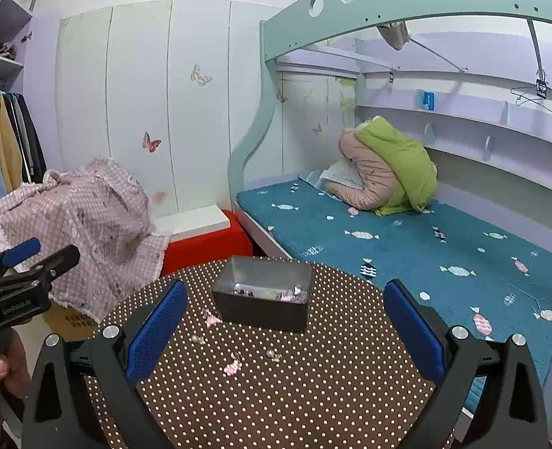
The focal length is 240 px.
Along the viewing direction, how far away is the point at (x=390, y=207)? 1.3 m
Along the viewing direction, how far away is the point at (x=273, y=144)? 1.7 m
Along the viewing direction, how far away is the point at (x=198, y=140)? 1.4 m
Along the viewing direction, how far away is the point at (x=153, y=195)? 1.4 m
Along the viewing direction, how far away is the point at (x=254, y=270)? 0.4 m
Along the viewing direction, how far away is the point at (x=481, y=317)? 0.6 m
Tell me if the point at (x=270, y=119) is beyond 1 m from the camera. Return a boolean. True
